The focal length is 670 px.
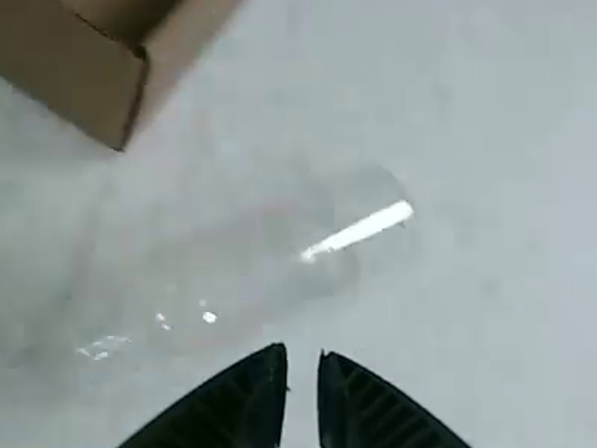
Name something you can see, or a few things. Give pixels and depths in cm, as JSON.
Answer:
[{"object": "box wall", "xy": [23, 30], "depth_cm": 20.4}]

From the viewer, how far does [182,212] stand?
23.1cm

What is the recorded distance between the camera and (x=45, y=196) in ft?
0.71

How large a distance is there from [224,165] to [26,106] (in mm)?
65

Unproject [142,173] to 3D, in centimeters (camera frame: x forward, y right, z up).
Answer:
(23.2, -5.2, 1.6)

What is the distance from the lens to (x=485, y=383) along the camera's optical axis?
0.816ft

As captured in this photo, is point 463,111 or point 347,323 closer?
point 347,323

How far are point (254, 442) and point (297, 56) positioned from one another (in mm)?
194

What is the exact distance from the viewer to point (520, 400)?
0.25 metres

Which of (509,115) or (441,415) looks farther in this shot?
(509,115)

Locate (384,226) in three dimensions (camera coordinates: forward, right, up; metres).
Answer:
(0.259, 0.033, -0.001)

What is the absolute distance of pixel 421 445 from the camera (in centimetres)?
10.1

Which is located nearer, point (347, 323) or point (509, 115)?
point (347, 323)

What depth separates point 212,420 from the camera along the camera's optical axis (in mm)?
108

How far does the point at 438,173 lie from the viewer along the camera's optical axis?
27.8 centimetres

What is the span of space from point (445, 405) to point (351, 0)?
174 mm

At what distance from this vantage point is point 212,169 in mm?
242

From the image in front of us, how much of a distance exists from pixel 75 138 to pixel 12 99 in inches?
0.86
